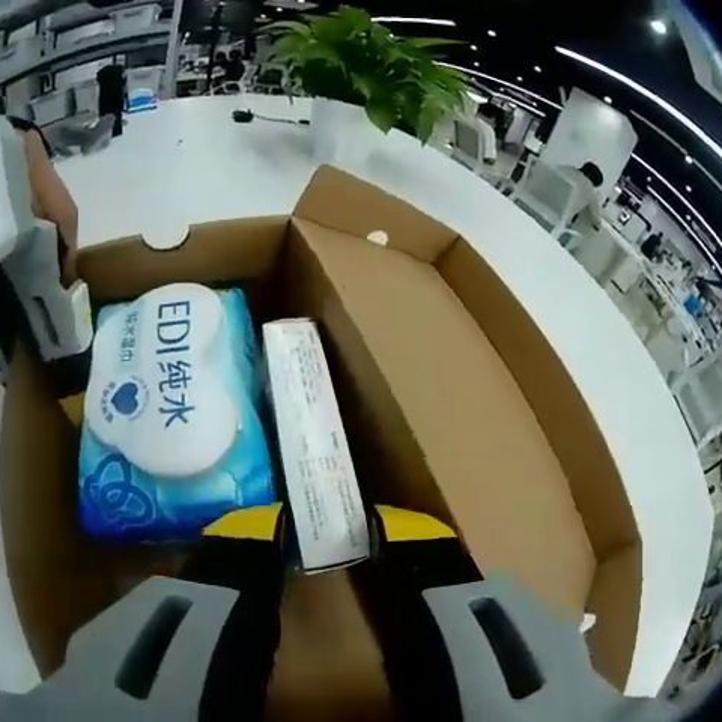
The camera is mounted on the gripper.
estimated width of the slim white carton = 26 mm
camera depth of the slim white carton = 118 mm
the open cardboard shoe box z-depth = 153 mm
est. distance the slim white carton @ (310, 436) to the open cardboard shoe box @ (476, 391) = 94 mm
